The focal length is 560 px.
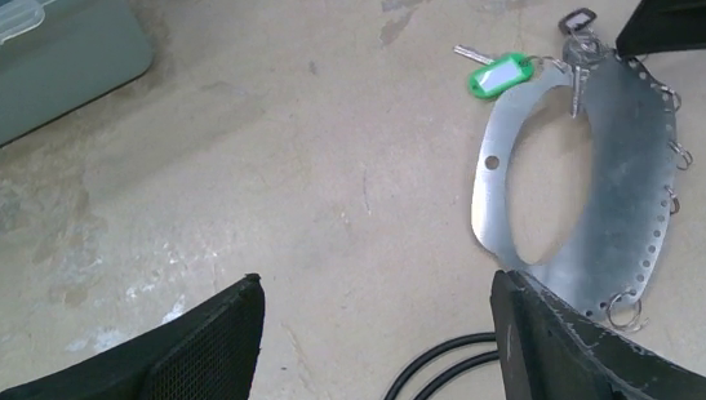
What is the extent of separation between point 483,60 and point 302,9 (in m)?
0.137

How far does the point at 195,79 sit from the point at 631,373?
14.57 inches

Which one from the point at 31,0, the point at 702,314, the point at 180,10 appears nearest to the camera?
the point at 31,0

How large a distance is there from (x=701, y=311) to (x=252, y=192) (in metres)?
0.292

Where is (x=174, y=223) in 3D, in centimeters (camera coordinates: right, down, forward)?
(-11.2, 1.5, 37.0)

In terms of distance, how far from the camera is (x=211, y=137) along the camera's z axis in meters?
0.386

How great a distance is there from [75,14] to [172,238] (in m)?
0.139

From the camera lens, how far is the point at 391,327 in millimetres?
336

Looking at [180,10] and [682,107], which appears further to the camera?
[180,10]

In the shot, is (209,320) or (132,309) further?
(132,309)

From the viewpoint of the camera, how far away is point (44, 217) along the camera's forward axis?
1.247 ft

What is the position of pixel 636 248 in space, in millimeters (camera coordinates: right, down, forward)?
(178, 30, 330)

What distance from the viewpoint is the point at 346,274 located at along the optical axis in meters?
0.348

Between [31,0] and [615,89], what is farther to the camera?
[615,89]

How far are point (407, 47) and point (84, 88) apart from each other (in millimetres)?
216

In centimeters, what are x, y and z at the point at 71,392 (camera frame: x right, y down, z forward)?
(-3.6, 2.5, 7.6)

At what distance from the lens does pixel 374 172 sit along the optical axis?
36.6cm

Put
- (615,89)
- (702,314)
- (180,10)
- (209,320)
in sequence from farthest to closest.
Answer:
1. (180,10)
2. (615,89)
3. (702,314)
4. (209,320)

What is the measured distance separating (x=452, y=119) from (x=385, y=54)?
6.9 cm

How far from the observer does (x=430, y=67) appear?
385 millimetres

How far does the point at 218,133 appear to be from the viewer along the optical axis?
1.266ft

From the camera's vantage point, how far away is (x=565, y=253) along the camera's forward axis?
33.6 cm

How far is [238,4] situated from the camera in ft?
1.365
